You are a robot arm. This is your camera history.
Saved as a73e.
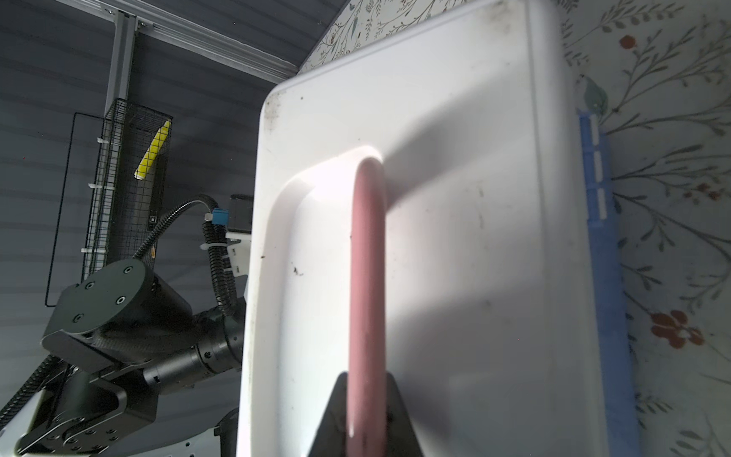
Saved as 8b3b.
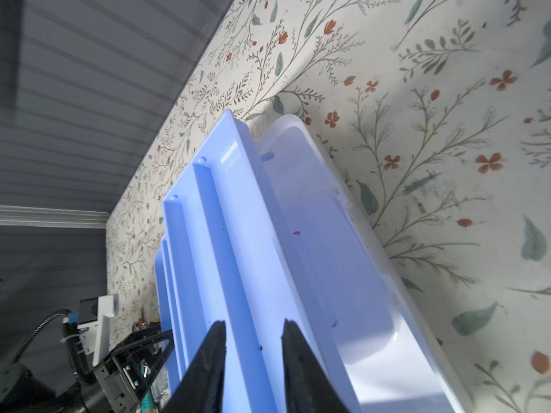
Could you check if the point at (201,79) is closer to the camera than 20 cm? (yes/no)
no
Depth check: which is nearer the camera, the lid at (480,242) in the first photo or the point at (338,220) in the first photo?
the lid at (480,242) in the first photo
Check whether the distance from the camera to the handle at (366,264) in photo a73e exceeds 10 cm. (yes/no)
no
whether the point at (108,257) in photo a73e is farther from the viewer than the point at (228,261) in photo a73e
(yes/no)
yes
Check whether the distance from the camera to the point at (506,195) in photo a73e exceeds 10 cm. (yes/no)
no
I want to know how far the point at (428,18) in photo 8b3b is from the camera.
approx. 20.9 cm
